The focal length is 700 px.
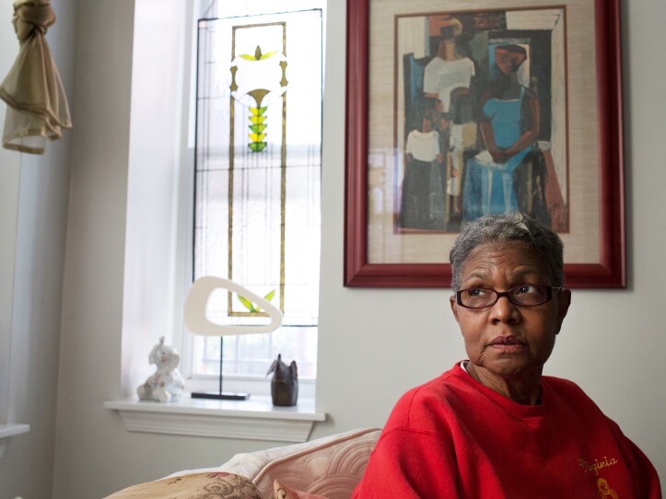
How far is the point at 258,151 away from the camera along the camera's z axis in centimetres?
302

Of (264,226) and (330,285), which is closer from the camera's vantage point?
(330,285)

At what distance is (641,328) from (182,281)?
1.83 meters

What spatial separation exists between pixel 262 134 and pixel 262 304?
80 centimetres

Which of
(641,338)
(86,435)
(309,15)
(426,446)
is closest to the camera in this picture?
(426,446)

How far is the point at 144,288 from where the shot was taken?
9.15 ft

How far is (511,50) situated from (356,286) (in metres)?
0.95

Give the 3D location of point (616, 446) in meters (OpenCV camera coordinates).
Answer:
(0.61, 0.42, 1.51)

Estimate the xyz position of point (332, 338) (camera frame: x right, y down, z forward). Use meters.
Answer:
(0.00, 0.30, 2.39)

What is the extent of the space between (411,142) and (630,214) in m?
0.74

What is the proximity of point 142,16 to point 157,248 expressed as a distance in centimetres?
94

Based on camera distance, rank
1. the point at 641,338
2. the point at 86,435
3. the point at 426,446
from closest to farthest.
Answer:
the point at 426,446 < the point at 641,338 < the point at 86,435

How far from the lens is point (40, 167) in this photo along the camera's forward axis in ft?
8.26

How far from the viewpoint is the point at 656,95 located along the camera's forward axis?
2275 millimetres

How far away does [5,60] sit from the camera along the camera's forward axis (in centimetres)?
249

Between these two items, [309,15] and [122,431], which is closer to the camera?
[122,431]

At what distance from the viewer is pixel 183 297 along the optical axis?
10.0 feet

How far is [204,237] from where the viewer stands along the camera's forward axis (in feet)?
10.00

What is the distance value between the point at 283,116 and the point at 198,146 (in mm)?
406

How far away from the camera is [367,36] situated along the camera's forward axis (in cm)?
245

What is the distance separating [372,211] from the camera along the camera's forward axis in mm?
2406

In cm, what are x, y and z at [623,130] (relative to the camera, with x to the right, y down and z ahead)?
(93, -38, 227)

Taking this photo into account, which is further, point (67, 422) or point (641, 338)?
point (67, 422)
